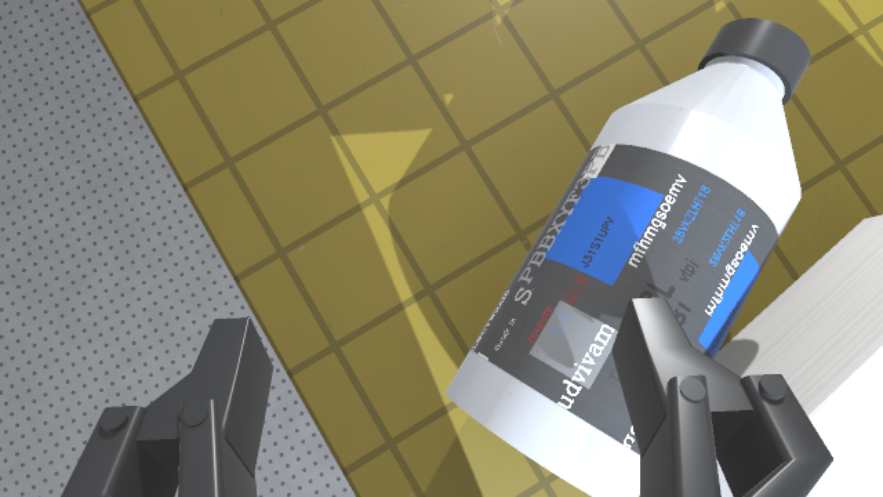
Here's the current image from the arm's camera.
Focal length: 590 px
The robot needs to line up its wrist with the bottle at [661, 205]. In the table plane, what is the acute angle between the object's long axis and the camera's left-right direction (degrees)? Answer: 58
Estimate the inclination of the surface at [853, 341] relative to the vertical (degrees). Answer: 0
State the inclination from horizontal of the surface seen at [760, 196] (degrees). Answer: 23
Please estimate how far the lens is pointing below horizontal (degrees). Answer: 83
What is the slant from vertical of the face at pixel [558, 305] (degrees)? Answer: 52
